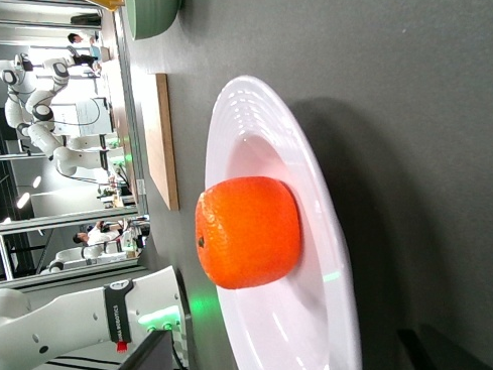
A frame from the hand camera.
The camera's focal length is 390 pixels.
What does the orange located at 249,231 measure across? No need to be exact. Tell me briefly.
Approximately 6 centimetres.

